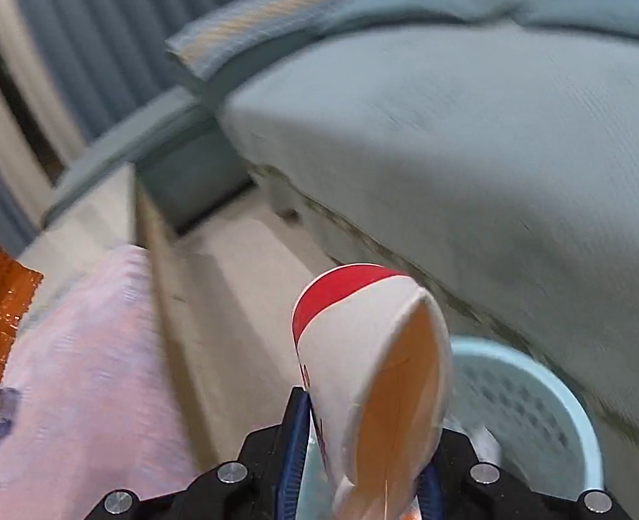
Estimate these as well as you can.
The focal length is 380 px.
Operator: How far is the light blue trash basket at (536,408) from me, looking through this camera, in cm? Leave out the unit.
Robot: 29.9
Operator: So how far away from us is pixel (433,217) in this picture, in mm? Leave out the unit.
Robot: 384
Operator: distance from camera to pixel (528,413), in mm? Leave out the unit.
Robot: 315
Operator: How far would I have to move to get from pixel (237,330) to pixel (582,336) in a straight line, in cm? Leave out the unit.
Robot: 75.4
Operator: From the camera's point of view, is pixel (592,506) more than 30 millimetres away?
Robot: yes
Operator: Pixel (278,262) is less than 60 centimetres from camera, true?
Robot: no
